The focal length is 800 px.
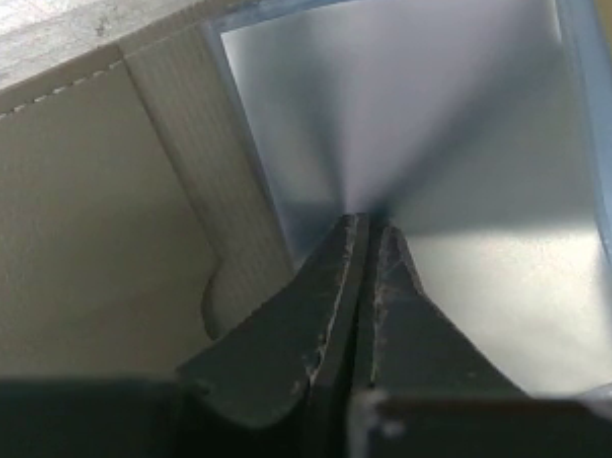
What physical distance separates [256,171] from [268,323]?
0.184 feet

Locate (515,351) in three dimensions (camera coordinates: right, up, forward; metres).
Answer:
(0.042, -0.024, 0.159)

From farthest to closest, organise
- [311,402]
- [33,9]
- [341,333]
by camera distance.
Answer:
[33,9] > [341,333] > [311,402]

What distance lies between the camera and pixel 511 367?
0.16 m

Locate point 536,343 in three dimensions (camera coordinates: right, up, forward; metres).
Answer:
(0.046, -0.023, 0.158)

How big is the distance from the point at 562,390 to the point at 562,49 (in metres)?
0.07

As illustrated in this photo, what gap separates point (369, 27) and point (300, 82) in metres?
0.01

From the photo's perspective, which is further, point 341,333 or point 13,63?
point 13,63

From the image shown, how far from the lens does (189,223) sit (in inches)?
5.92

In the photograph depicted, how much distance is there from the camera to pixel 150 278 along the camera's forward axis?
0.15 metres

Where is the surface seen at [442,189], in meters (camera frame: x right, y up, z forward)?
(0.026, 0.007, 0.148)

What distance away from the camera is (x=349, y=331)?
0.10 metres

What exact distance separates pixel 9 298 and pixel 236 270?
40 mm

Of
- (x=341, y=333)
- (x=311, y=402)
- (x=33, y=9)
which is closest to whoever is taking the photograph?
(x=311, y=402)

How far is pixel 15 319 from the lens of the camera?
5.97 inches

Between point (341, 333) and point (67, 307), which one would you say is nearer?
point (341, 333)

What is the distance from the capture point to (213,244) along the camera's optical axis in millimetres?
152

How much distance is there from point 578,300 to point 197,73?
3.35 inches

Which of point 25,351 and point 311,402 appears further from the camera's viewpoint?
point 25,351

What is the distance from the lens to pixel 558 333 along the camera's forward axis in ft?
0.52

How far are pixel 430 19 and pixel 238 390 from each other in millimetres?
84

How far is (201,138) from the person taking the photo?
146 mm

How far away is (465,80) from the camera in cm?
14.0
